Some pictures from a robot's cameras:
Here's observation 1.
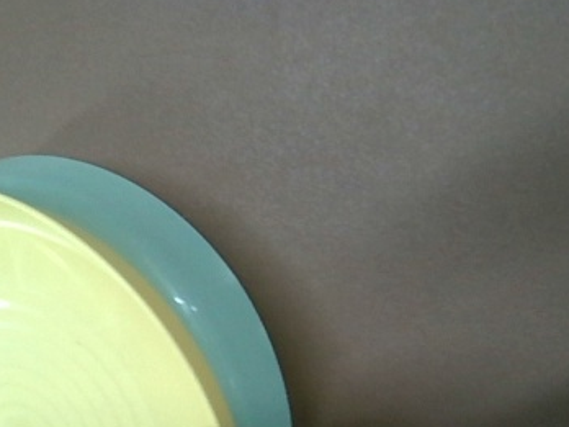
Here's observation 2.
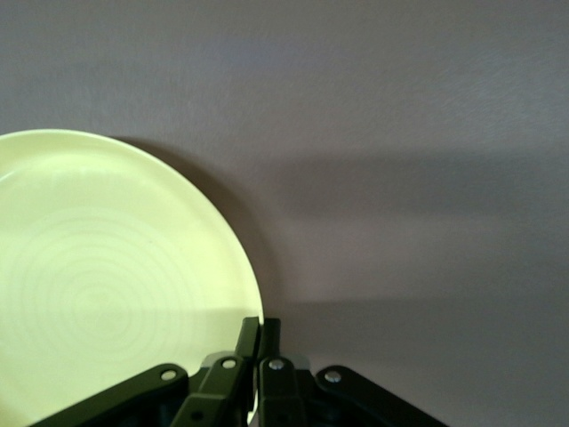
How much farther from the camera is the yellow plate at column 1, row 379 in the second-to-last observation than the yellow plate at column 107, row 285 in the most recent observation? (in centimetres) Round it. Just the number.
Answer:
5
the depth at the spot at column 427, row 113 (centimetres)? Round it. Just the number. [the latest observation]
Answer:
15
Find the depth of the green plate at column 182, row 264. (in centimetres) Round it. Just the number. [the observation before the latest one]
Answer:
19
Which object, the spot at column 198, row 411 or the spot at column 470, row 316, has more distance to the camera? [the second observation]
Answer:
spot at column 470, row 316
